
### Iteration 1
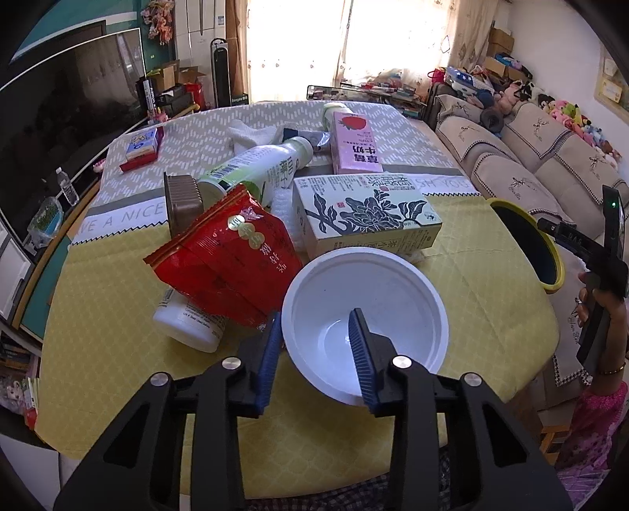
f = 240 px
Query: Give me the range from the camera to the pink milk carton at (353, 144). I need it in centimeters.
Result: 25.6
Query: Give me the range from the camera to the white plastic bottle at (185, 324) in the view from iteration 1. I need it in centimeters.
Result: 12.1

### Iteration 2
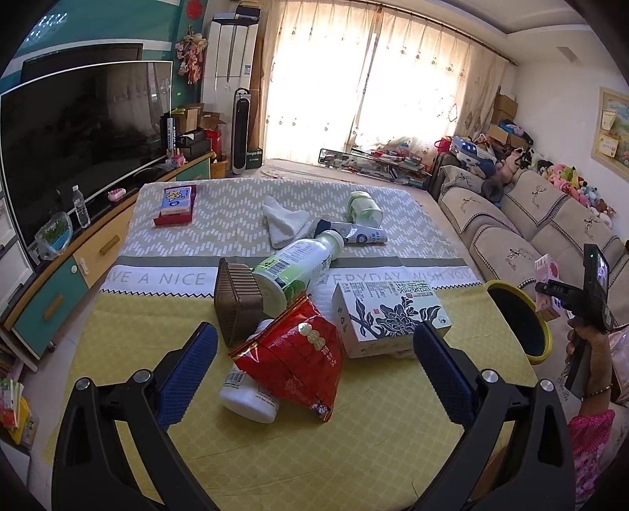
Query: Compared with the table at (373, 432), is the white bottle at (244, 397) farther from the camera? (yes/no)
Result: no

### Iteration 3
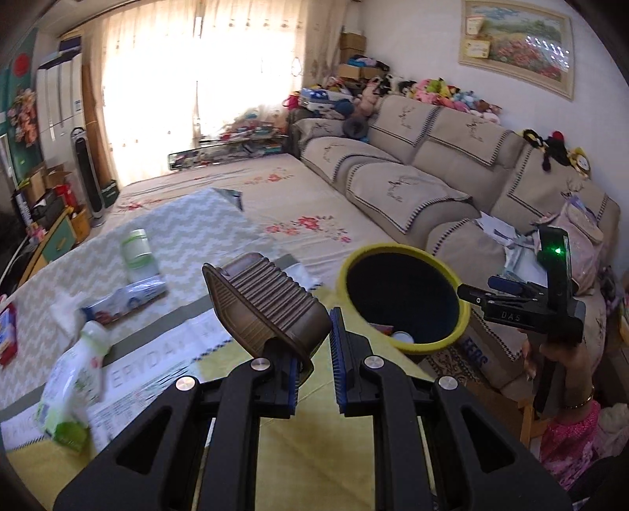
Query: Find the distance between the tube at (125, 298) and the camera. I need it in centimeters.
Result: 23.1
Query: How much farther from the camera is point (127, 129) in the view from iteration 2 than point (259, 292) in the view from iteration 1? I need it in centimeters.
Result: 100.2
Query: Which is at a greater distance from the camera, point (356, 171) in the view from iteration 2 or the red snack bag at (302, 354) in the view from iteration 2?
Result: point (356, 171) in the view from iteration 2
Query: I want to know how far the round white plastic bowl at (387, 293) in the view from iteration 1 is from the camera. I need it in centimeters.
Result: 14.9
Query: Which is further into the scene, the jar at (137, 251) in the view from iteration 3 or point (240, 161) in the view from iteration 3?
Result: point (240, 161) in the view from iteration 3
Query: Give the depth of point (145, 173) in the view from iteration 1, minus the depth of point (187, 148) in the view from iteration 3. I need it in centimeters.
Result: -193.1
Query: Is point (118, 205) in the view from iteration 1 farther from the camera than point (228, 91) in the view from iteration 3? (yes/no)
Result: no
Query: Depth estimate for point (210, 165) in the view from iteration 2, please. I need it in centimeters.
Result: 196.1
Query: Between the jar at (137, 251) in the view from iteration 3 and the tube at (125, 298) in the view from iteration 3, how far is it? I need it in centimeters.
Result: 7.0
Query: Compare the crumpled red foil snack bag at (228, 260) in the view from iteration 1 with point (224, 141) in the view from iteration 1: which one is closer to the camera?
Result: crumpled red foil snack bag at (228, 260) in the view from iteration 1
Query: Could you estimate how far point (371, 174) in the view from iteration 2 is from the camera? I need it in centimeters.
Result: 241.0
